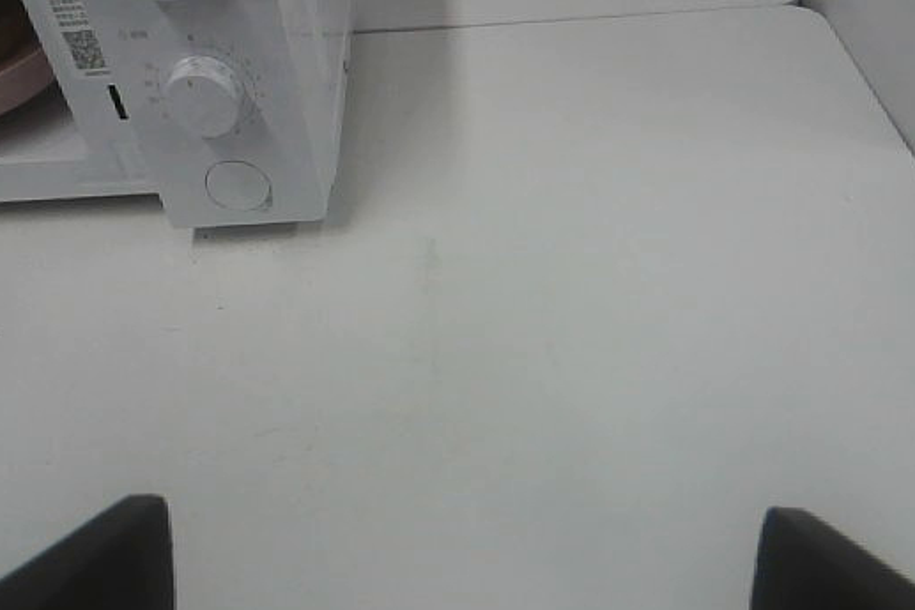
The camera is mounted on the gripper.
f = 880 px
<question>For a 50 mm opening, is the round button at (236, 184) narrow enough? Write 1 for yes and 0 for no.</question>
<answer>1</answer>
